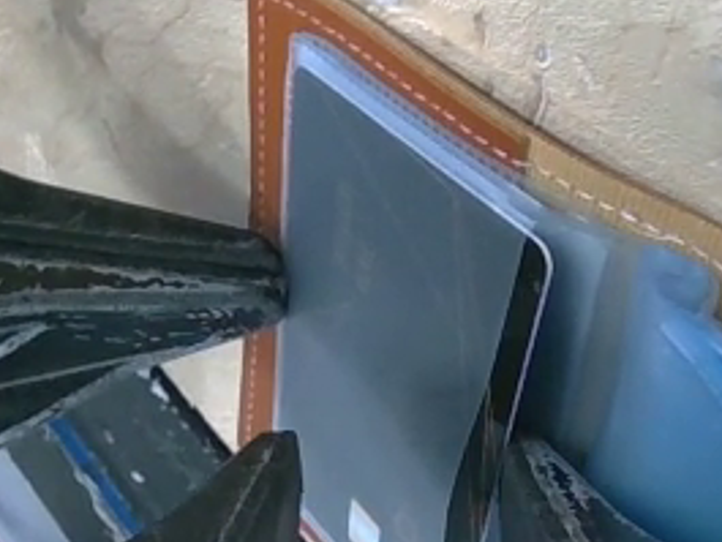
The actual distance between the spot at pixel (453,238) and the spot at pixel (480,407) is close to 0.9 inches.
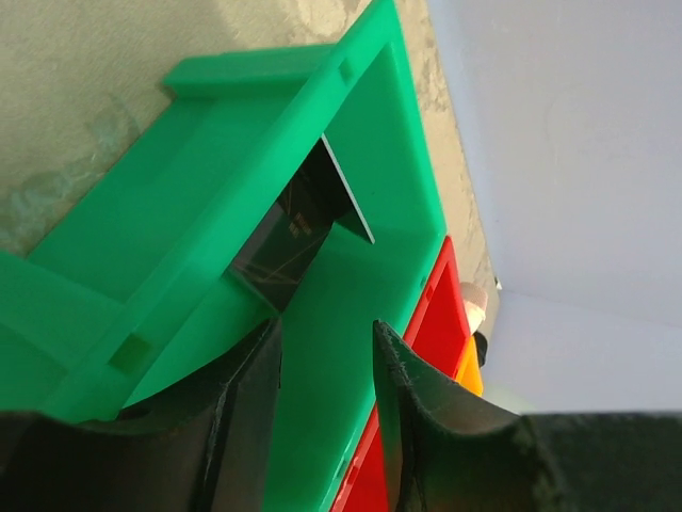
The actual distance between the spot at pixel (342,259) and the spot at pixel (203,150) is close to 4.2 inches.
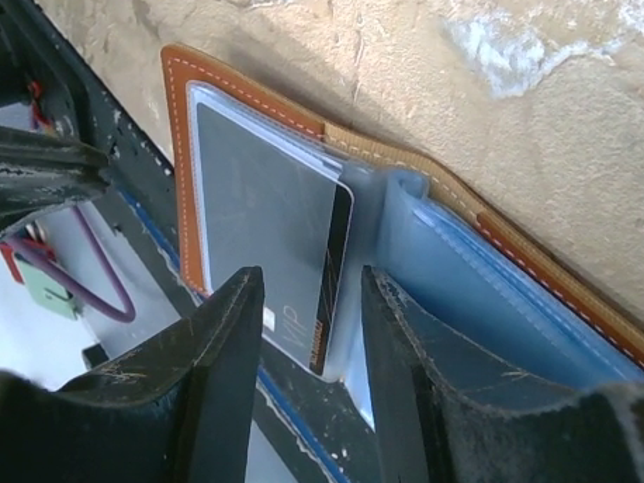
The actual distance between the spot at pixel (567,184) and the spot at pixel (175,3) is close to 5.8 inches.
